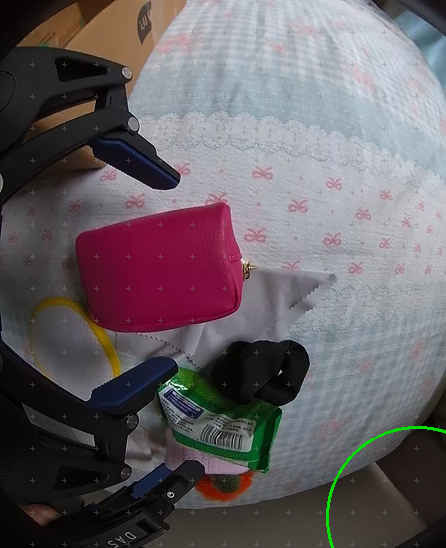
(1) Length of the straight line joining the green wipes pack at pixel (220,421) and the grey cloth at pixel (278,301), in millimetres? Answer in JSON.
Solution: {"answer_mm": 97}
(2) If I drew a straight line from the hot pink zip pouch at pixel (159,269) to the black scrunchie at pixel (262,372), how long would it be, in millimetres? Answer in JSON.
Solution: {"answer_mm": 92}
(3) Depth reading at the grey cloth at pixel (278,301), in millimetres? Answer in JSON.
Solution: {"answer_mm": 156}
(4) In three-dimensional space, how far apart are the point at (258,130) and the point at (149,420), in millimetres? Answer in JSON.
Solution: {"answer_mm": 278}
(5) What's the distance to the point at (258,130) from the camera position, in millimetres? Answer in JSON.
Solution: {"answer_mm": 138}
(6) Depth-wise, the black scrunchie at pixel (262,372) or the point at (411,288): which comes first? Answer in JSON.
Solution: {"answer": "black scrunchie at pixel (262,372)"}
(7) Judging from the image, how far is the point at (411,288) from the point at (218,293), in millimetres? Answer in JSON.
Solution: {"answer_mm": 209}
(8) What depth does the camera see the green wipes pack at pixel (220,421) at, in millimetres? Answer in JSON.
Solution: {"answer_mm": 114}
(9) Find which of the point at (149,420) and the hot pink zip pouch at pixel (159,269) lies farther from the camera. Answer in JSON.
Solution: {"answer": "point at (149,420)"}
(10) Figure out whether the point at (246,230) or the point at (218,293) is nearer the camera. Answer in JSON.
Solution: {"answer": "point at (218,293)"}
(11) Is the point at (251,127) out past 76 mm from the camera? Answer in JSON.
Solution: {"answer": true}
